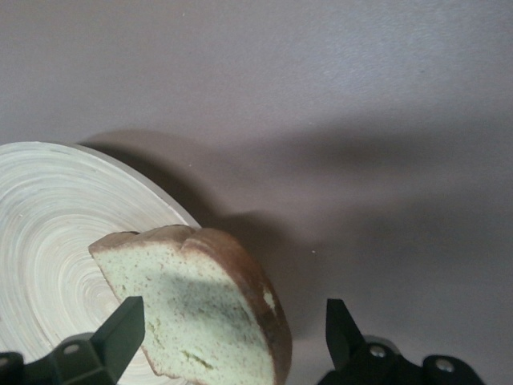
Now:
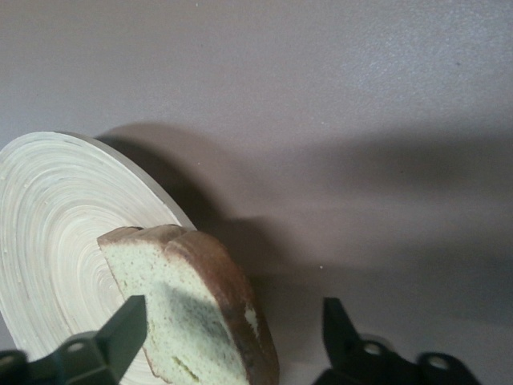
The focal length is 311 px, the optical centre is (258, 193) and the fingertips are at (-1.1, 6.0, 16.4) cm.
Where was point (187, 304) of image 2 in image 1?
[205, 295]
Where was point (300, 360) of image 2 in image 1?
[298, 337]
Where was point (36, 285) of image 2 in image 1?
[9, 304]
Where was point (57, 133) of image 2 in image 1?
[42, 143]
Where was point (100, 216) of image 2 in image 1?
[86, 225]
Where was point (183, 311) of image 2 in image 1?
[200, 303]
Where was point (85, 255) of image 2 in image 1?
[68, 266]
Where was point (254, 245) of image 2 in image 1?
[249, 238]
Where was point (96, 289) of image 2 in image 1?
[82, 299]
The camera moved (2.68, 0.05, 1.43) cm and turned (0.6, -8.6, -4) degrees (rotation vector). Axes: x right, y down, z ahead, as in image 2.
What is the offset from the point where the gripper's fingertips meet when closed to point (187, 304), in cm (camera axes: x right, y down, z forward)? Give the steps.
Match in image 1: (205, 295)
Lens distortion: small
Without the rotation = (205, 295) rotated by (-0.6, 8.6, 4) degrees = (245, 295)
Disparity in x = 245 - 187 = 58 px
Pixels from centre = 245 - 258 = -13 px
Depth = (focal length · move right - pixels from centre · move ahead) / disparity = (311 · 2.68 - (-13) · 1.43) / 58 = (833.48 - (-18.59)) / 58 = 852.07 / 58 = 14.7 cm
Right of the camera = (x - centre x) · depth / focal length = (187 - 258) · 14.7 / 311 = -3.4 cm
Down from the camera = (y - centre y) · depth / focal length = (304 - 193) · 14.7 / 311 = 5.2 cm
From the fingertips = (right, down, depth) - fingertips = (-3.4, 5.2, 14.7) - (-1.1, 6.0, 16.4) = (-2.3, -0.8, -1.7) cm
Between the fingers? maybe
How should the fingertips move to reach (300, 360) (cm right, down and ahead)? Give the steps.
Match in image 1: (298, 337)
Lens distortion: small
Without the rotation = (298, 337) rotated by (-0.6, 8.6, 4) degrees = (336, 349)
Disparity in x = 336 - 300 = 36 px
Pixels from centre = 336 - 258 = 78 px
Depth = (focal length · move right - pixels from centre · move ahead) / disparity = (311 · 2.68 - 78 · 1.43) / 36 = (833.48 - 111.54) / 36 = 721.94 / 36 = 20.1 cm
Right of the camera = (x - centre x) · depth / focal length = (300 - 258) · 20.1 / 311 = 2.7 cm
Down from the camera = (y - centre y) · depth / focal length = (360 - 193) · 20.1 / 311 = 10.8 cm
From the fingertips = (right, down, depth) - fingertips = (2.7, 10.8, 20.1) - (-1.1, 6.0, 16.4) = (3.8, 4.8, 3.7) cm
Between the fingers? no
